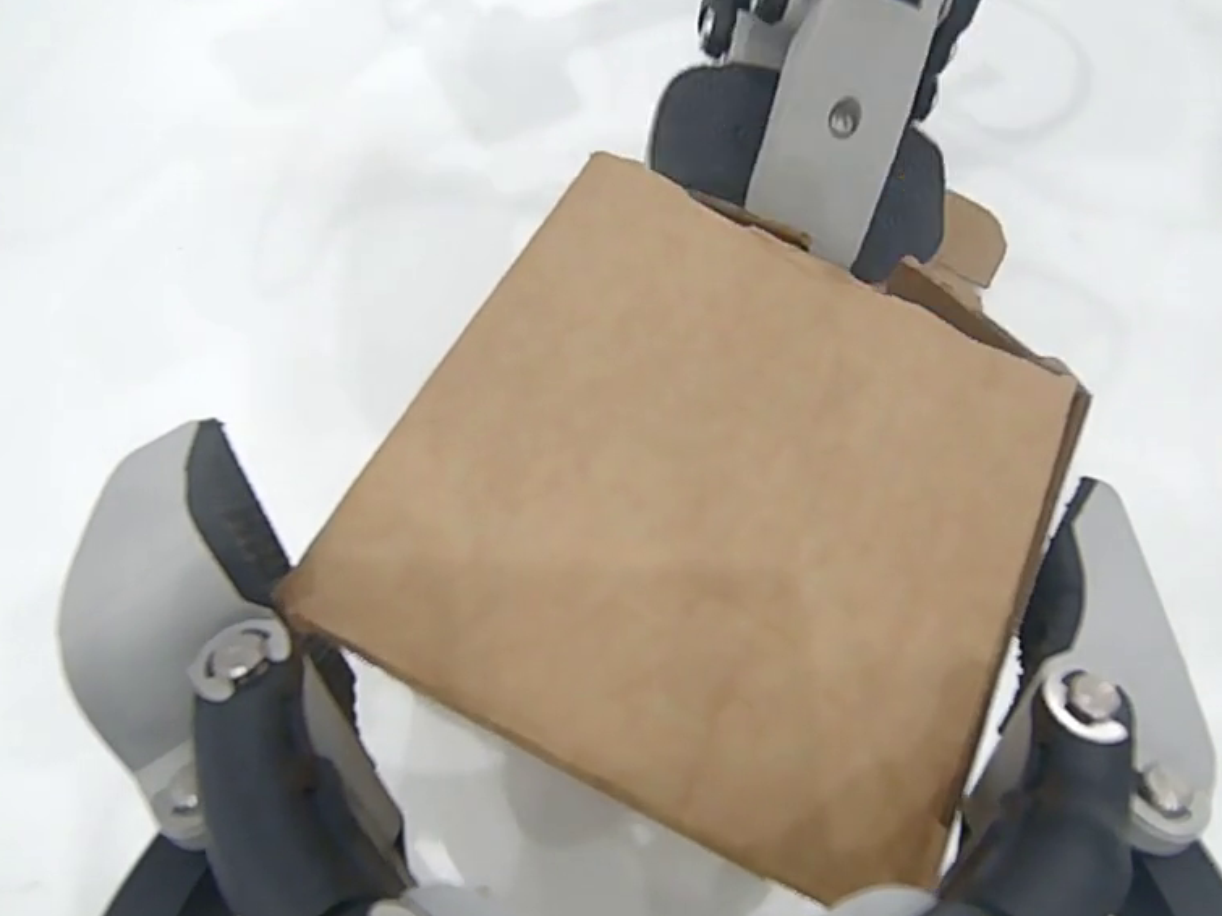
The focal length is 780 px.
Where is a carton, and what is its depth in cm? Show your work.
Location: (693, 551)
Opposite edges: (468, 325), (1014, 620)
Span in the image = sqrt((1014 - 468)^2 + (620 - 325)^2) = 621 px
Physical span: about 8.2 cm
Depth = focal length * physical span / span in the image = 780 * 8.2 / 621 = 10.3 cm
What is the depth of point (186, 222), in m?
0.200
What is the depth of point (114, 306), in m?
0.188
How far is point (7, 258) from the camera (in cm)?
19.0
